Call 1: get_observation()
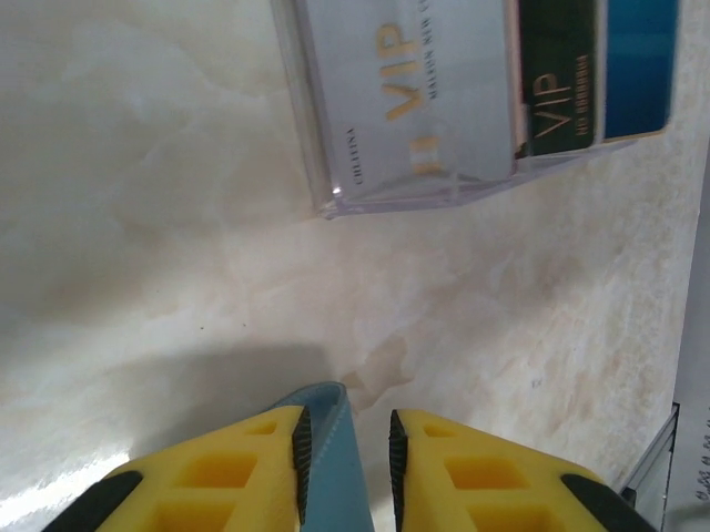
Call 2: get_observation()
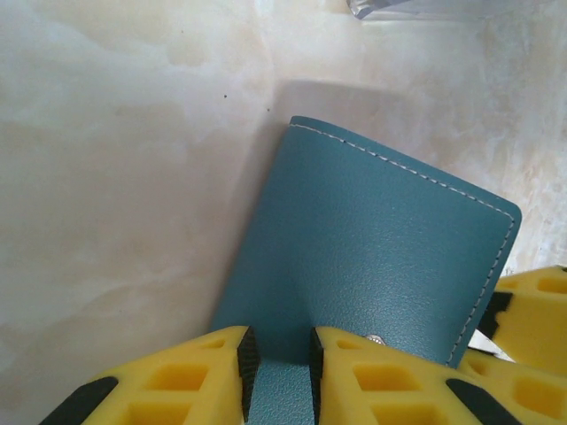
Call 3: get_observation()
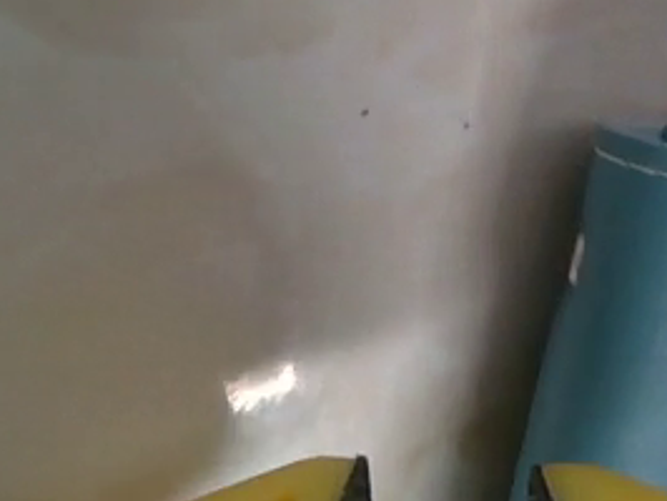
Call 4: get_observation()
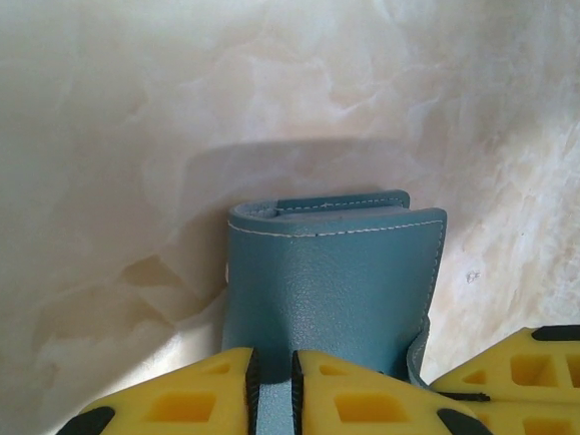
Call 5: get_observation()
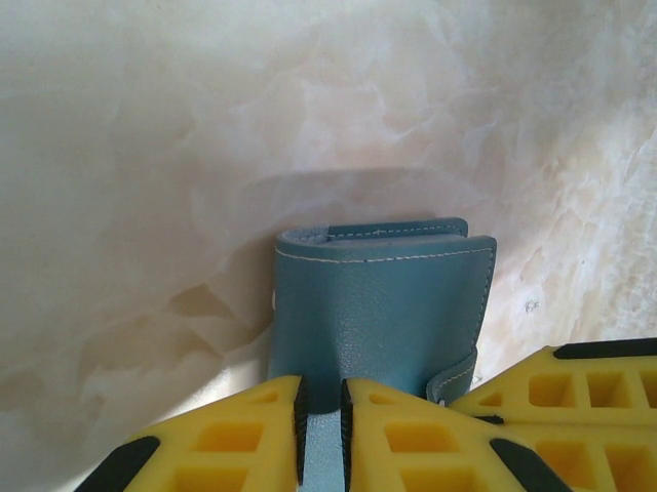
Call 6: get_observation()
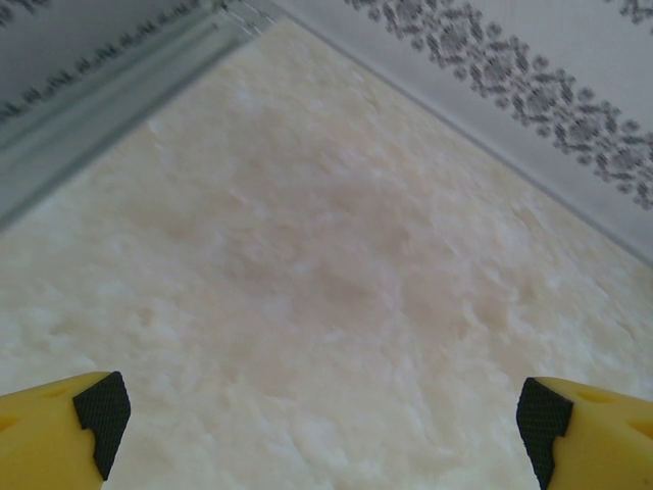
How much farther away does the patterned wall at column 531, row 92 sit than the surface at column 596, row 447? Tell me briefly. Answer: Around 37.7 centimeters deeper.
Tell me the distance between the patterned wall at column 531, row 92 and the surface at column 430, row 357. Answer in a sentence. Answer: It comes to 32.4 centimeters.
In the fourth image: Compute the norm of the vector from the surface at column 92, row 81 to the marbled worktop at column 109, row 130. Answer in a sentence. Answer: It comes to 1.0 centimeters.
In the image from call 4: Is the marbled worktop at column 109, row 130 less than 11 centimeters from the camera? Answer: Yes.
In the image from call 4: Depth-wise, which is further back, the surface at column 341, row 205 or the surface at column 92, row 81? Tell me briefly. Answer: The surface at column 341, row 205, I'd say.
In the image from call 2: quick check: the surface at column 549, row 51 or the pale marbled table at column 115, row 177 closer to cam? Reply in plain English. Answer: The pale marbled table at column 115, row 177, by the look of it.
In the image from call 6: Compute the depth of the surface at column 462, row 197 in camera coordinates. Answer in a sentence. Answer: That's 43.2 centimeters.
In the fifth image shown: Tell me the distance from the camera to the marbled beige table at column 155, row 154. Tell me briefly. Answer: About 8.0 centimeters.
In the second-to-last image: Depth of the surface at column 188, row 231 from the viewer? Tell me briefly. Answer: Somewhere near 8.7 centimeters.
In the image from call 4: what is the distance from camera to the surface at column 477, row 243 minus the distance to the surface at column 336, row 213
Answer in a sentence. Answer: It's 9.3 centimeters deeper.
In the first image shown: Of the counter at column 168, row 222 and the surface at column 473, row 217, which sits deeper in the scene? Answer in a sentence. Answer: The more distant is the surface at column 473, row 217.
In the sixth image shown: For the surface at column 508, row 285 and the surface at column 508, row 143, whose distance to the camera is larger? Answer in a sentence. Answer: The surface at column 508, row 143 is deeper.
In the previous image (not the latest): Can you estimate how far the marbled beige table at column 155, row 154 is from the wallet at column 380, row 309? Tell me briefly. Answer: About 6.0 centimeters, straight-line.
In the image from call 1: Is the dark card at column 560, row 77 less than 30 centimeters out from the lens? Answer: Yes.
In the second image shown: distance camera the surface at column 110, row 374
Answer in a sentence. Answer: That's 6.4 centimeters.
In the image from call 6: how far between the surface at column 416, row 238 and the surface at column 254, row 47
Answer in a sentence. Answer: That's roughly 26.8 centimeters.
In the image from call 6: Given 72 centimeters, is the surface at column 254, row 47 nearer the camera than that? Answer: Yes.
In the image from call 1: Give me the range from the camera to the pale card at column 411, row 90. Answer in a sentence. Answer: The camera is 13.1 centimeters from the pale card at column 411, row 90.
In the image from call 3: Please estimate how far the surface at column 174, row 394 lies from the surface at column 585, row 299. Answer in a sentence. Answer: The distance is about 4.4 centimeters.
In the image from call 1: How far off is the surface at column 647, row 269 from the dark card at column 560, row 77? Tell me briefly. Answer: approx 38.3 centimeters
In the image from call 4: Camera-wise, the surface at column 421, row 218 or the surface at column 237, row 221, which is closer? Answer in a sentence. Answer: I'd say the surface at column 237, row 221.
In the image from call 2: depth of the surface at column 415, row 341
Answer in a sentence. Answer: The surface at column 415, row 341 sits about 9.5 centimeters away.
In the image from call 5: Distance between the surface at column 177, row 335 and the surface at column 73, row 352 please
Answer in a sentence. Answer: My estimate is 2.0 centimeters.
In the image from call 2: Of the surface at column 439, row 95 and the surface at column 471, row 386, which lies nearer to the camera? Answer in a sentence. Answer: I'd say the surface at column 471, row 386.
